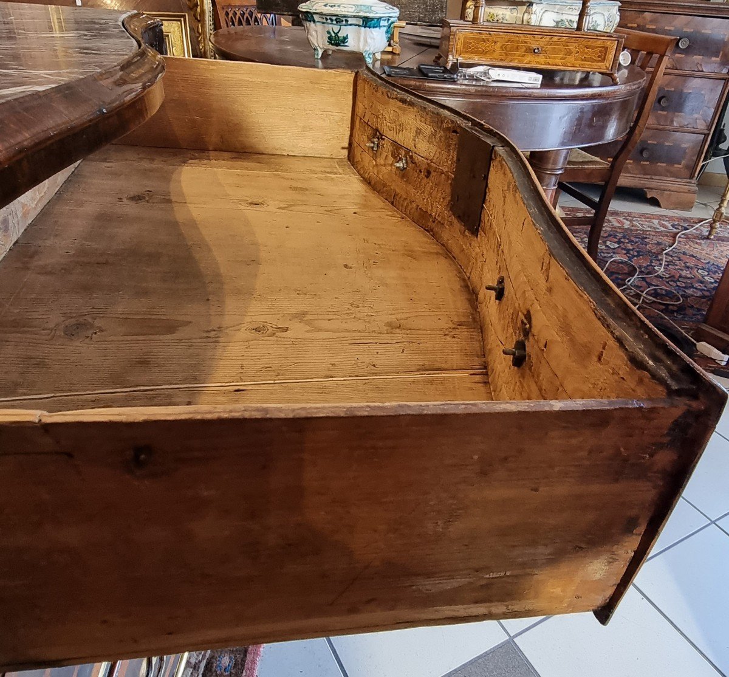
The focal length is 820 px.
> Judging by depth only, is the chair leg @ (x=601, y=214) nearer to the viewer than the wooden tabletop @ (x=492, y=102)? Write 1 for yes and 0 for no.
0
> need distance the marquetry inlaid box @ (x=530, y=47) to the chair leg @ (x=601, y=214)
2.6 ft
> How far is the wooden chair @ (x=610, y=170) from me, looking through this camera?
8.6 ft
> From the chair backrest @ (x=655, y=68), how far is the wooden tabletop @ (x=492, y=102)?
2.7 ft
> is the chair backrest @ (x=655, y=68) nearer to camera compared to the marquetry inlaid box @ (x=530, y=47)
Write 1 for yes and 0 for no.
0
